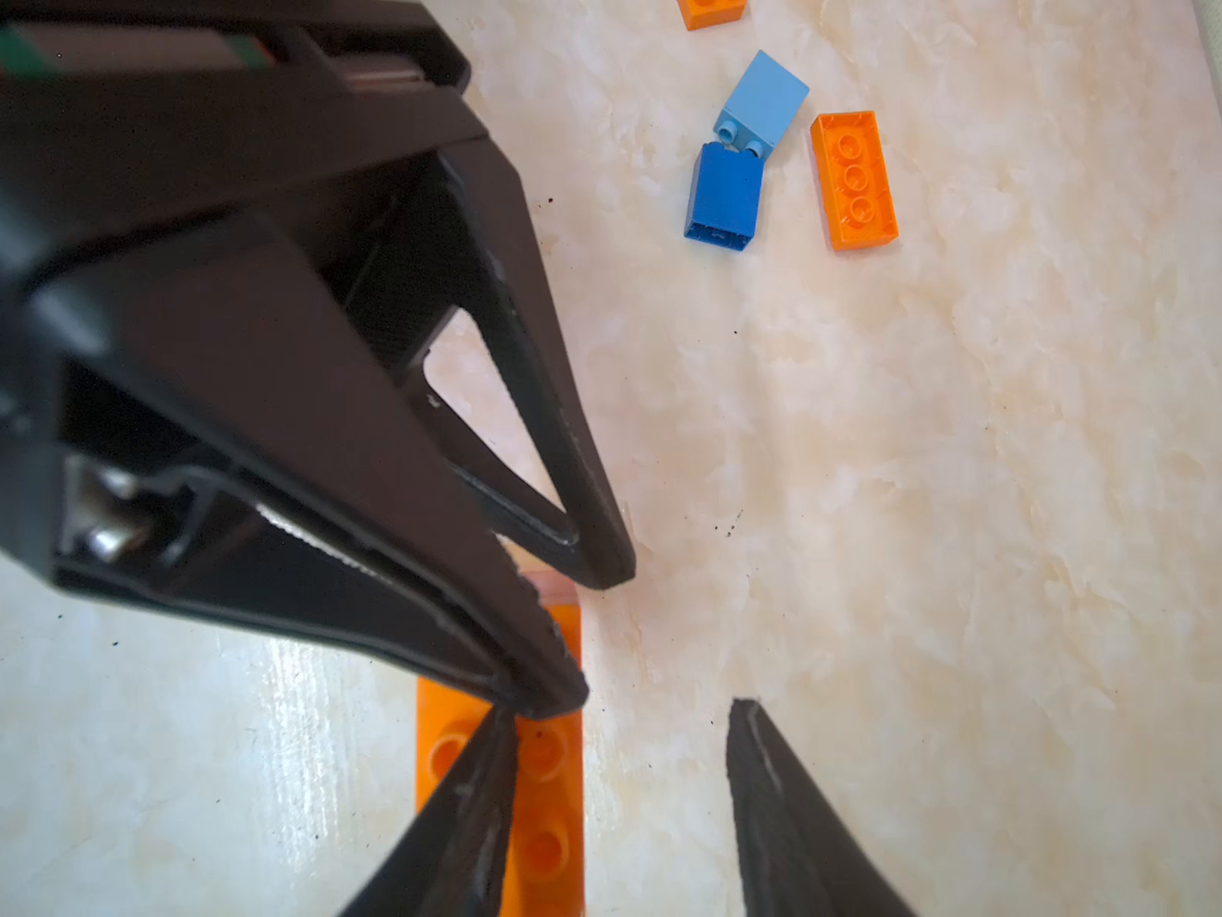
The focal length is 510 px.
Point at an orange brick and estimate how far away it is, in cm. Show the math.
Pixel: (846, 135)
Endpoints: (840, 114), (867, 247)
Size in the image = √((867 − 840)² + (247 − 114)²) = 136 px
Actual size ≈ 6.8 cm
Depth = focal length × actual size ÷ size in the image = 510 × 6.8 ÷ 136 = 25.5 cm
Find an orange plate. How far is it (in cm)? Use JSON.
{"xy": [541, 880], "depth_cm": 9.6}
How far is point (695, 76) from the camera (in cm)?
26.7
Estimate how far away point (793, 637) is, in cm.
24.8
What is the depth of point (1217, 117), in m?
0.32
